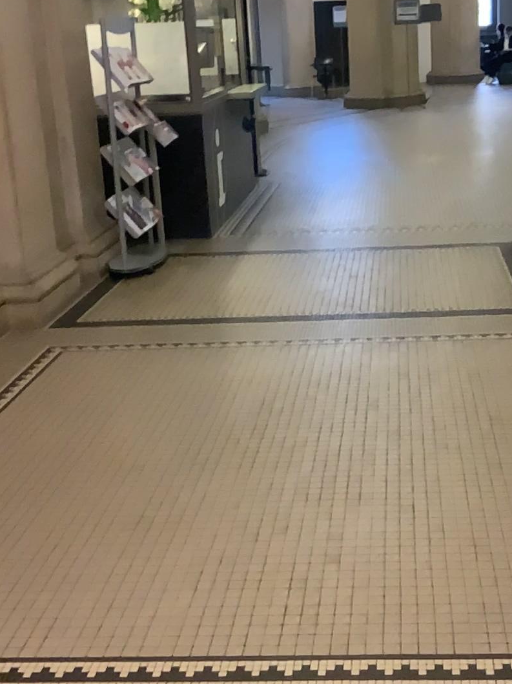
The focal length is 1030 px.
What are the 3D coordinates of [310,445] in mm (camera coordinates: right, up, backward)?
(198, -374, -3767)

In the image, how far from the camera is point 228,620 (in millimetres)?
2736

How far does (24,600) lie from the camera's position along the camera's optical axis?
114 inches

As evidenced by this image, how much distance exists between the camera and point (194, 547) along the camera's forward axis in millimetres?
3119

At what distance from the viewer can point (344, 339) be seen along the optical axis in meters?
4.92

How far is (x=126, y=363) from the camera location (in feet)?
15.7

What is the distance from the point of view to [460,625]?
263 centimetres

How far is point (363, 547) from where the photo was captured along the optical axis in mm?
3042

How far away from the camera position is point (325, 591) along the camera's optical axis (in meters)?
2.83

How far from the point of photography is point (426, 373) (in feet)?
14.5
